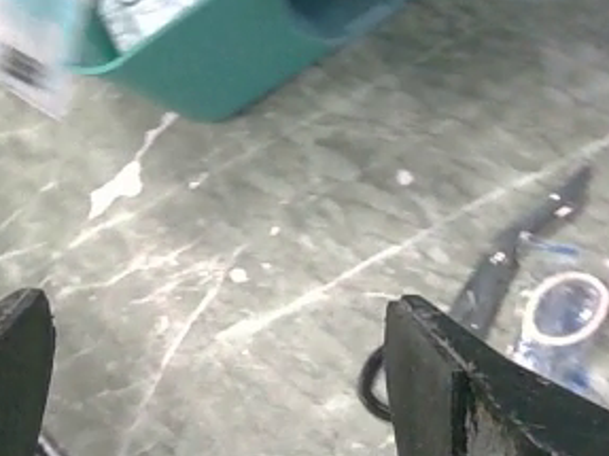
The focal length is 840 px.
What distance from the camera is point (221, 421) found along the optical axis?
41.4 cm

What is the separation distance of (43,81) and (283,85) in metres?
0.213

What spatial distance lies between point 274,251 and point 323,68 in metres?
0.094

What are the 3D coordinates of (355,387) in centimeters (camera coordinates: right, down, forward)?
(2.3, 7.5, 39.8)

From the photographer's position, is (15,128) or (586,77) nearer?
(586,77)

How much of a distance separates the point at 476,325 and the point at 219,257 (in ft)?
0.423

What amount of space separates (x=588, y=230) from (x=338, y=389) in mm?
135

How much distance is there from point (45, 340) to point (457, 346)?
76 mm

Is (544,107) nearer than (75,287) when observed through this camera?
Yes

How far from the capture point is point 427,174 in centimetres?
39.7

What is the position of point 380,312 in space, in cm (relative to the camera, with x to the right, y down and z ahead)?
(3.5, 4.0, 39.8)

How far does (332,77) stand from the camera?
1.354 ft

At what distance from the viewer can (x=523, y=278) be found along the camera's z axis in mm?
383

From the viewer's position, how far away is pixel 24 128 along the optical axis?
0.456m

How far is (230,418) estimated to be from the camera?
413mm

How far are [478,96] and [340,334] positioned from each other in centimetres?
12.9

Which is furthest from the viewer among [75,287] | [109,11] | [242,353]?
[75,287]

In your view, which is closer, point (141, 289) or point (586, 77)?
point (586, 77)

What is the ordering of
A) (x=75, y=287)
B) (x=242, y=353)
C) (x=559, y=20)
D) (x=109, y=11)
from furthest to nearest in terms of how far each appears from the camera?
(x=75, y=287), (x=242, y=353), (x=559, y=20), (x=109, y=11)

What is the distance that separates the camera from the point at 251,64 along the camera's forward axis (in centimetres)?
36.9

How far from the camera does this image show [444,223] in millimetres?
394

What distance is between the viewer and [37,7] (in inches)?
7.21

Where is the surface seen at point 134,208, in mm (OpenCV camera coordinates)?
(-90, -10, 435)
